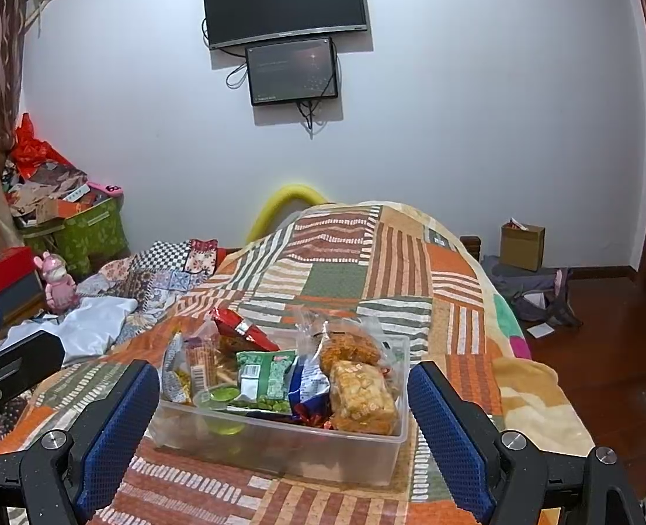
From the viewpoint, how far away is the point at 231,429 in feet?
0.947

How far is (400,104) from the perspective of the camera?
1.538m

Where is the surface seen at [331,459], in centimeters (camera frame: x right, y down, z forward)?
(1.1, 16.9, 27.8)

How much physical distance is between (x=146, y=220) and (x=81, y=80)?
0.952 metres

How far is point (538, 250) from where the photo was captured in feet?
4.563

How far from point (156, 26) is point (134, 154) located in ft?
2.363

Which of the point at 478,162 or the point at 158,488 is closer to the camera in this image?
the point at 158,488

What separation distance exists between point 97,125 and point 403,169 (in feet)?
5.491

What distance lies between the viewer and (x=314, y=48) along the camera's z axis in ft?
4.564

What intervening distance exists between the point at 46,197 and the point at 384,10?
1.943m

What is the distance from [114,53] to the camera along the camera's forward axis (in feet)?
4.829

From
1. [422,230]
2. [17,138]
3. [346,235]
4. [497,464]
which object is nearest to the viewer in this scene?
[497,464]

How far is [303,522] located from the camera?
0.794 feet

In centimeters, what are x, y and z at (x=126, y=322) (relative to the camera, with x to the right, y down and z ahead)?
(-54.5, 16.6, 89.3)

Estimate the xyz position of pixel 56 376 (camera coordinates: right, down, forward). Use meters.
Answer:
(-0.442, 0.191, 0.464)

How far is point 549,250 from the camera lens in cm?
175.0

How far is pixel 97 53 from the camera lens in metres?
1.467

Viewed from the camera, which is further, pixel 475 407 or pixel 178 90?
pixel 178 90

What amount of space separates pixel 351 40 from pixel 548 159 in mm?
1143

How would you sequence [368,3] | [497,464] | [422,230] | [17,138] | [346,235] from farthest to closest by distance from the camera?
[17,138], [368,3], [422,230], [346,235], [497,464]

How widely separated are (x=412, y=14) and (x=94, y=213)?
6.020ft

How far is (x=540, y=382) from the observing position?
1.330ft

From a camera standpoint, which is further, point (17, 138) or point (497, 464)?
point (17, 138)
